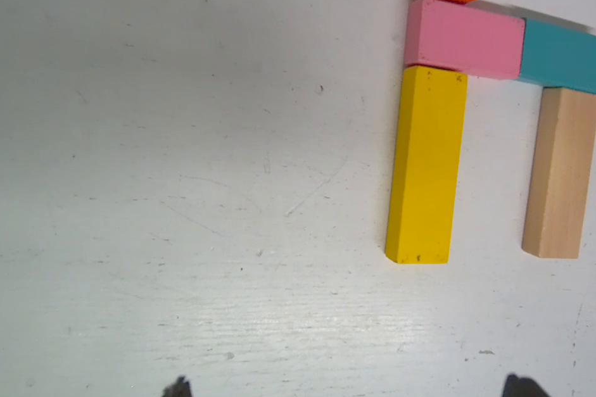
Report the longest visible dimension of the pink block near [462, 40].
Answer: 6.0cm
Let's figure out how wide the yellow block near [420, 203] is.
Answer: 3.2cm
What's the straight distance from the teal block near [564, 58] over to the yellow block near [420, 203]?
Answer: 10.7cm
